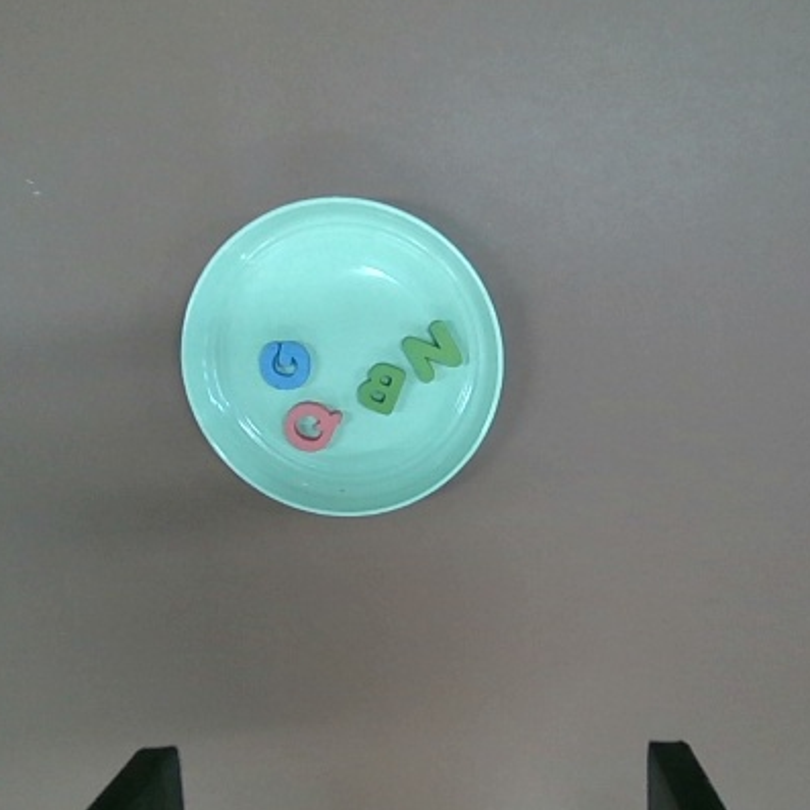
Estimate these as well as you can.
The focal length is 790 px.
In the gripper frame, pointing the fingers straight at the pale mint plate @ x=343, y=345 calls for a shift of 6.5 cm left and 9.9 cm up.
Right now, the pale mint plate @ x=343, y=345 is 37.8 cm from the gripper tips.
